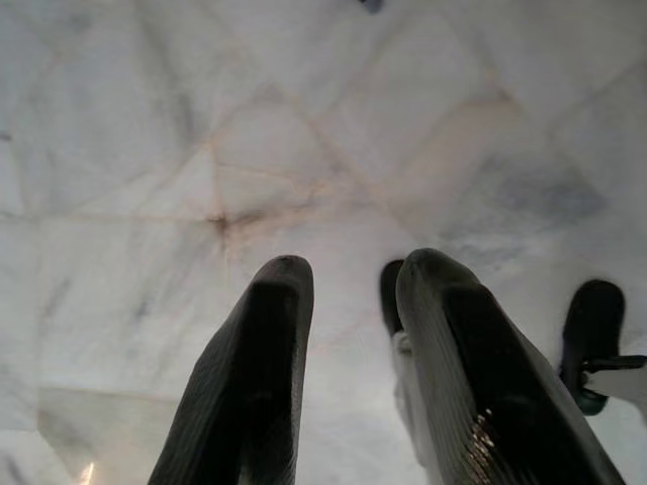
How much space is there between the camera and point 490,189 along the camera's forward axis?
64.3 centimetres

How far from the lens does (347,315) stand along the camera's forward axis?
0.68 metres

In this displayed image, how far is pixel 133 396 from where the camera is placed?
2.470ft

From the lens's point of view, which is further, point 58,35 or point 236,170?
point 58,35

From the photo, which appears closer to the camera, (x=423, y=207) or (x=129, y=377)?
(x=423, y=207)

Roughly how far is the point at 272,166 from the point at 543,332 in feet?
1.67

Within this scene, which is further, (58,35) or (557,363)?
(58,35)

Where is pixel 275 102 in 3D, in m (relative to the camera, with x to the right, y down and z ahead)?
(-0.087, -0.233, 0.694)

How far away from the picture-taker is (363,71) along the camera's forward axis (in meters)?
0.67

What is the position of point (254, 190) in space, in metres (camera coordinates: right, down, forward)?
(-0.123, -0.086, 0.701)

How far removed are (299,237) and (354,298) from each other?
0.13 meters

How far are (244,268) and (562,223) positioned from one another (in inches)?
20.16

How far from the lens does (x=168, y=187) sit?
73.4cm

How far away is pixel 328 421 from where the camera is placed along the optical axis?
68.6 centimetres

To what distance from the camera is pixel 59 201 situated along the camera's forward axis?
2.643ft

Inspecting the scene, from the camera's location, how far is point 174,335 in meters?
0.73

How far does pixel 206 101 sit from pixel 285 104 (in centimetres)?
14.4
